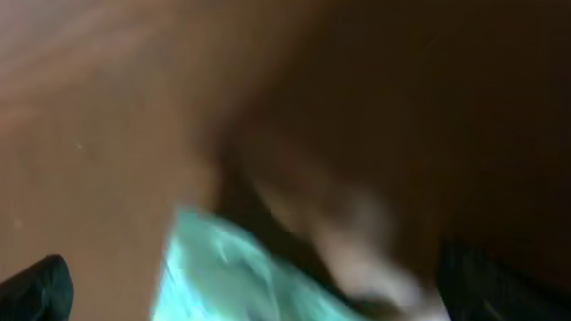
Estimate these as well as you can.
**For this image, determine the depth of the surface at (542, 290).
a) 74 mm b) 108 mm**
a

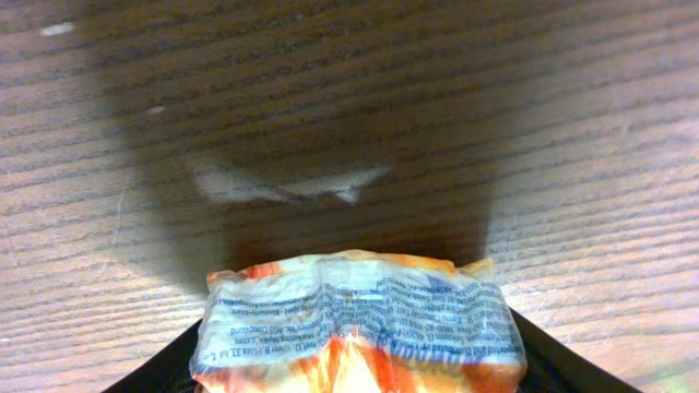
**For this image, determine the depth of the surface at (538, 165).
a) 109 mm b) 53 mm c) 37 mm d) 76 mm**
d

